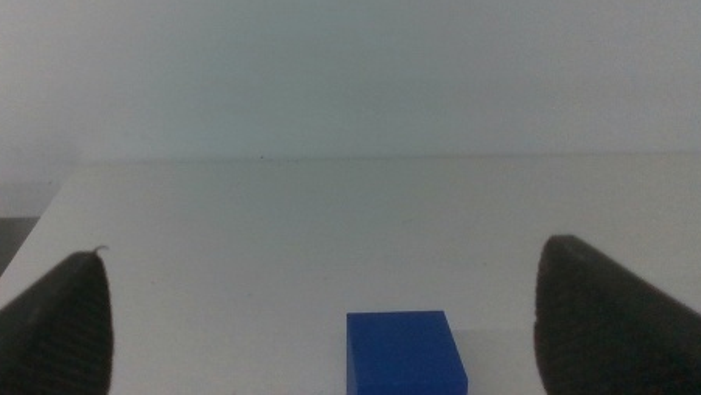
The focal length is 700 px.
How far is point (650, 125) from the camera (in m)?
0.642
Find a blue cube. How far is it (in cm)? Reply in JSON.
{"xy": [404, 363], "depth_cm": 33.0}
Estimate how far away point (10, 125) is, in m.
0.646
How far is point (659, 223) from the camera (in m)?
0.539
